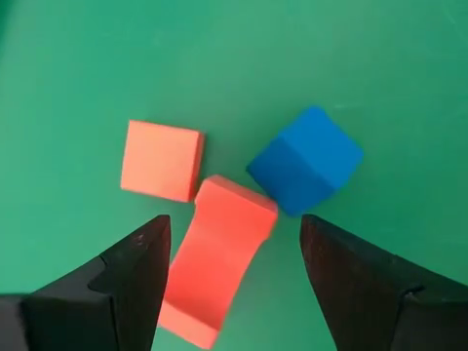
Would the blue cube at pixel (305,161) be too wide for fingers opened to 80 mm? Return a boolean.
False
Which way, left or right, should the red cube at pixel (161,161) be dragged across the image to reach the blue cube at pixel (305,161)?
right
